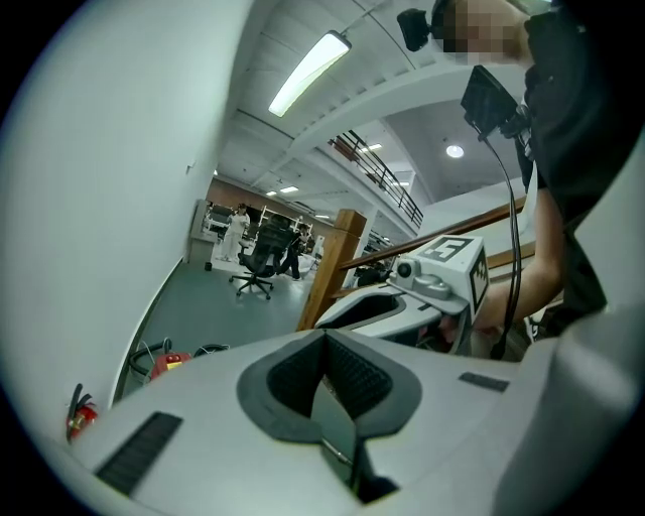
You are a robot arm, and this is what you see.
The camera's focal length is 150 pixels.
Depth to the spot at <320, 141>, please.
Maybe 1.906m.
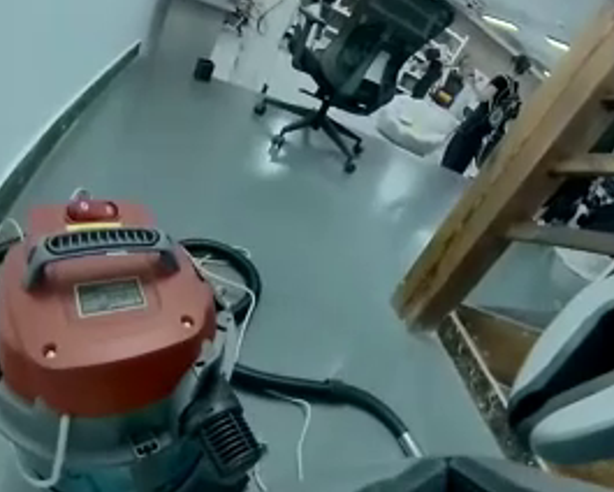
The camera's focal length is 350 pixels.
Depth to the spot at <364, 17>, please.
Maybe 1.506m.
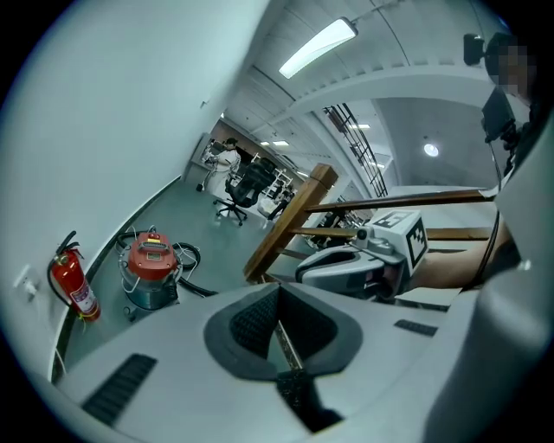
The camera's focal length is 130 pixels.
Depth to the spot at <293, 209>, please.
Maybe 1.071m.
